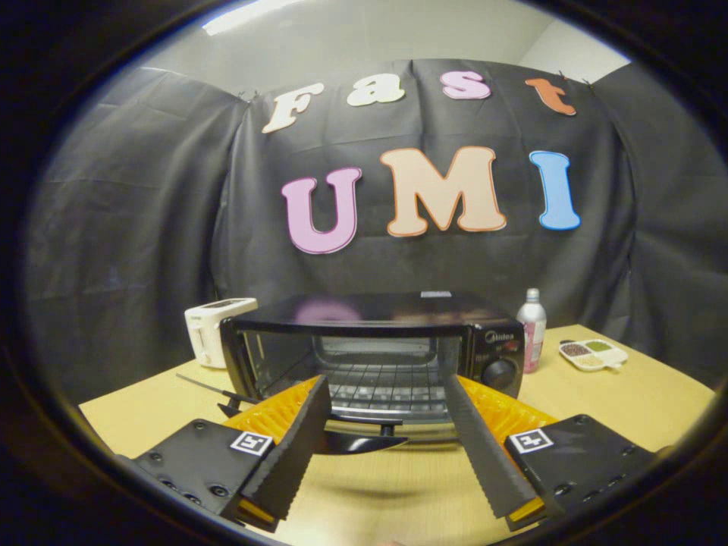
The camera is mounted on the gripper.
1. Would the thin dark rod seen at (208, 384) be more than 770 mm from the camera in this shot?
No
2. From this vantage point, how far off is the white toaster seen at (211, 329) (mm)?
Roughly 473 mm
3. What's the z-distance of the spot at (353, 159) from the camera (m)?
Roughly 0.74 m
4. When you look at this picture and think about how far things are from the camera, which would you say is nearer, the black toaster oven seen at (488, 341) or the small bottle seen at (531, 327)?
The black toaster oven
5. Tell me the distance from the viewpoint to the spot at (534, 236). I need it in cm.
Roughly 59 cm
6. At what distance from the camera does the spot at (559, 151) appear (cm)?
Roughly 52 cm
